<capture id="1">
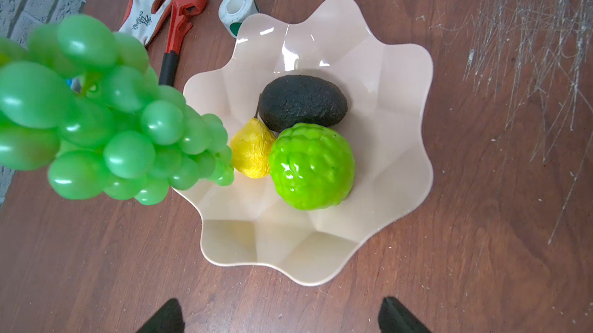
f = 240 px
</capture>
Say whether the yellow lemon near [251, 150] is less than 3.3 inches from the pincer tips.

No.

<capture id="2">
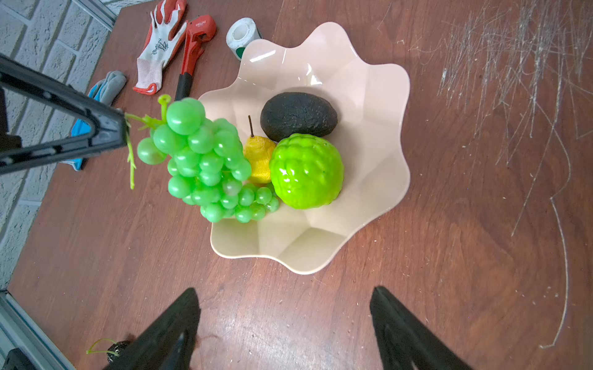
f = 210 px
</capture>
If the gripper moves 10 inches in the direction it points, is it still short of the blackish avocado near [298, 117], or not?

No.

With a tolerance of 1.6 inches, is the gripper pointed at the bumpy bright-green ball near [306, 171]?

Yes.

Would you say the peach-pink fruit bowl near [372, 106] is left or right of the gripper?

right

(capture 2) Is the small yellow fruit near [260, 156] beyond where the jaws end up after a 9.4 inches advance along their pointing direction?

No.

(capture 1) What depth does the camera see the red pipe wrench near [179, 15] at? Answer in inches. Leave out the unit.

15.2

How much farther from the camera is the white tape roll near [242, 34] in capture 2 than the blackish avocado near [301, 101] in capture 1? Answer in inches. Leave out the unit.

4.3

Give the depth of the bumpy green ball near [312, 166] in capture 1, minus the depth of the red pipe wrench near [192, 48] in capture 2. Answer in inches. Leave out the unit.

-7.7

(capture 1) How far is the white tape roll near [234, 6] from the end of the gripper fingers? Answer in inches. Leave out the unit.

14.4

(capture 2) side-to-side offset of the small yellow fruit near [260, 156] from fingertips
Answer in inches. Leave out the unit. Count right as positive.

-1.0

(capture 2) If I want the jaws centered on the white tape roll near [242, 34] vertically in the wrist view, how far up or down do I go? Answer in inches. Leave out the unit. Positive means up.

+5.3

